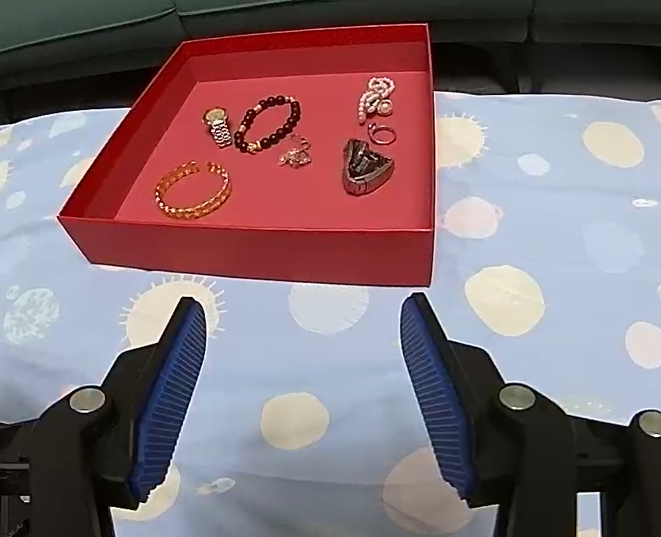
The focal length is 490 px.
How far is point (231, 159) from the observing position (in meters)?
0.375

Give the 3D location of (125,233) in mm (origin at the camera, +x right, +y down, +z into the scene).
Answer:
(-127, -19, 283)

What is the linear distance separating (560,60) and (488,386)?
46.93 inches

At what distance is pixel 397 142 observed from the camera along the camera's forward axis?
1.173 ft

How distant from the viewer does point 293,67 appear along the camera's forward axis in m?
0.429

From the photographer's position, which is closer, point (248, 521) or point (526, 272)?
point (248, 521)

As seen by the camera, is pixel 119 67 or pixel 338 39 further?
pixel 119 67

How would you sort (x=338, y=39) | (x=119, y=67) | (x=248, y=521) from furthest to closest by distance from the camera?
(x=119, y=67), (x=338, y=39), (x=248, y=521)

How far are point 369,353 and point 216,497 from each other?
0.109m

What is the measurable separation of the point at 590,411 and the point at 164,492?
216mm

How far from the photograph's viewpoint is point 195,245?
0.918 ft

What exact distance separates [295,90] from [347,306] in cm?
23.6

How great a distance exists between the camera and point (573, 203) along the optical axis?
0.971 feet

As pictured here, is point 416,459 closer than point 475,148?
Yes

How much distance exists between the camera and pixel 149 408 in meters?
0.079

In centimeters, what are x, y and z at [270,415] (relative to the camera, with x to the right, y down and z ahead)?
(-3.0, 7.7, 24.4)

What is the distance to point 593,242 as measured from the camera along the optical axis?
0.901ft

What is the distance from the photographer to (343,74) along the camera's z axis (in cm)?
42.6

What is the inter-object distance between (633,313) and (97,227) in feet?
1.075

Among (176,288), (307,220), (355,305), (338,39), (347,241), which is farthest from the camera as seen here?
(338,39)

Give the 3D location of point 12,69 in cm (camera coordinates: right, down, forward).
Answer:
(-82.4, -48.0, 98.3)

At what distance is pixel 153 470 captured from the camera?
0.074m

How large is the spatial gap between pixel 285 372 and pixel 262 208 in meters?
0.127
